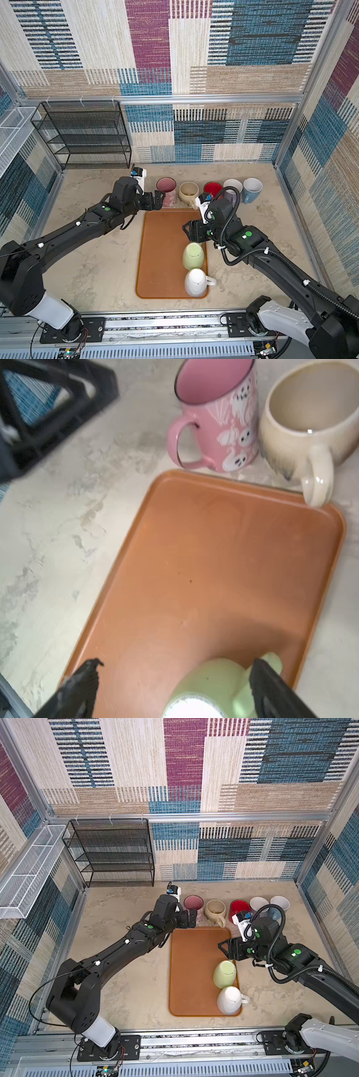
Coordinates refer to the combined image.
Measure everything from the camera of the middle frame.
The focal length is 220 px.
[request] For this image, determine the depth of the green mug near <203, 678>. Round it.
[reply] 18cm
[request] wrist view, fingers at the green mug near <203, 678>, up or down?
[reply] down
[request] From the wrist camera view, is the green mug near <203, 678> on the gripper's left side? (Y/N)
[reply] N
